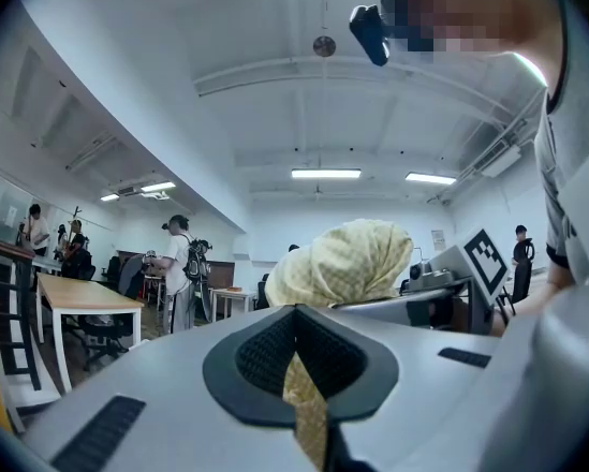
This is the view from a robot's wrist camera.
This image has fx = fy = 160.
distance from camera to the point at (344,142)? 2.464 m or so.
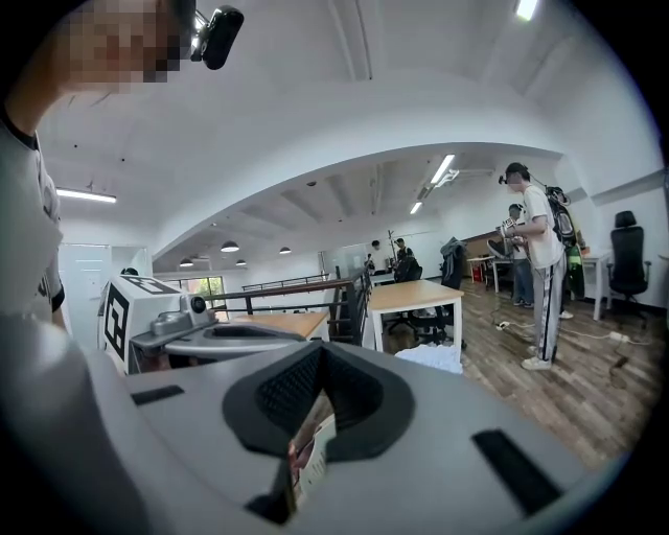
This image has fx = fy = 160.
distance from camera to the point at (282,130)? 1.440 m or so.
